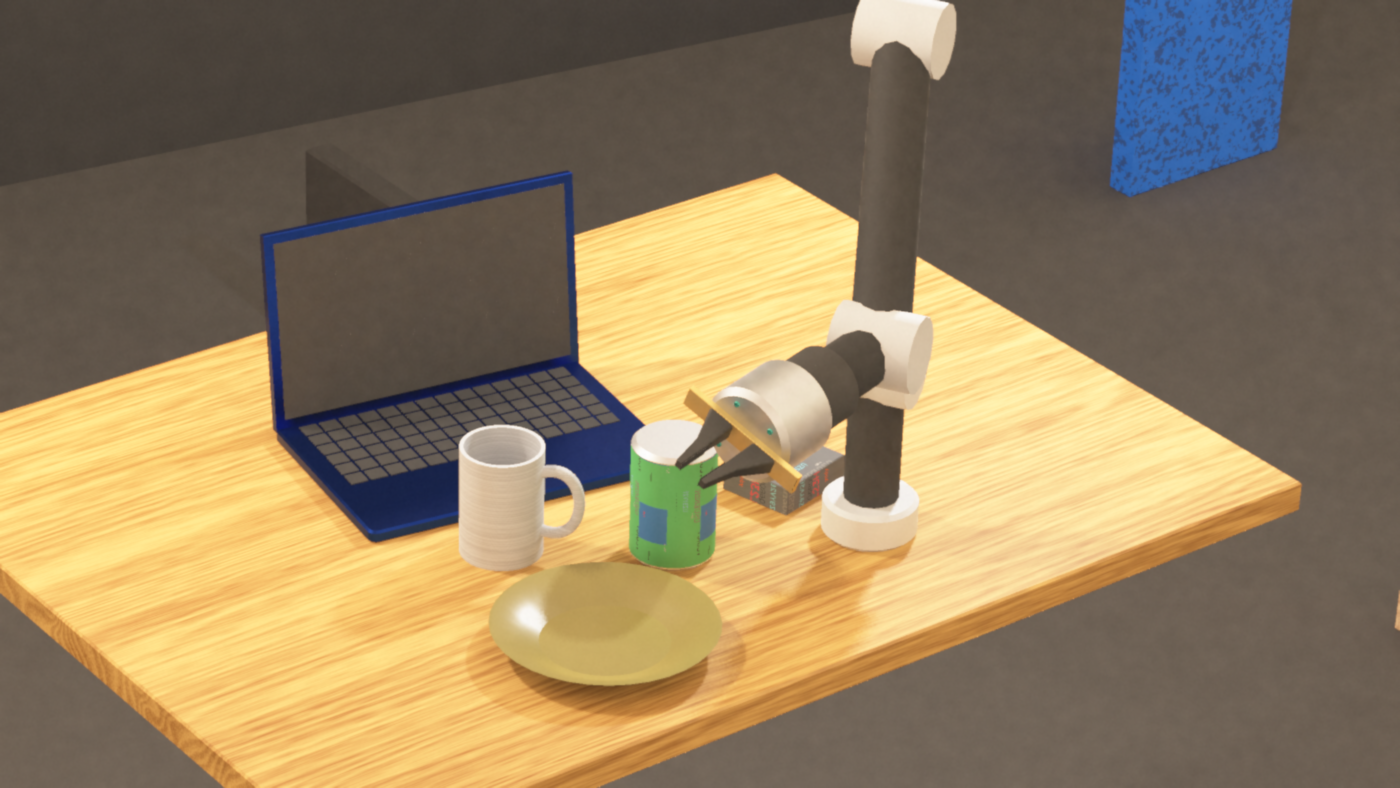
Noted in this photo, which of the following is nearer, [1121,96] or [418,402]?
[418,402]

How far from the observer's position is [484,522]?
12.039 ft

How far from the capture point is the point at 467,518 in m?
3.68

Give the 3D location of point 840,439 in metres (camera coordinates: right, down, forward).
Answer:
(0.126, 0.041, 3.907)

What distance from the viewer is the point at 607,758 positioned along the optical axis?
3.45m

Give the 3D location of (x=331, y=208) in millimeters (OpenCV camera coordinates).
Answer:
(-472, -238, 5593)

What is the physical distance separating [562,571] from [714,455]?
16.0cm

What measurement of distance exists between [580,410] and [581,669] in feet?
1.37

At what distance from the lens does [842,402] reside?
336.3cm

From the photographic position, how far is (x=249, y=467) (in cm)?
383.0

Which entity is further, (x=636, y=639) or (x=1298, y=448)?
(x=1298, y=448)

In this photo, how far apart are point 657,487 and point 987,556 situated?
0.30m

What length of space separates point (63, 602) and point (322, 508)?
0.858 feet

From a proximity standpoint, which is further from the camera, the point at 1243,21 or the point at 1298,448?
the point at 1243,21

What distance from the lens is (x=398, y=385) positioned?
3.91 m

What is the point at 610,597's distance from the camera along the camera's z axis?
364.4cm

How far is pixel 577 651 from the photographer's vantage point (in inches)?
140.73
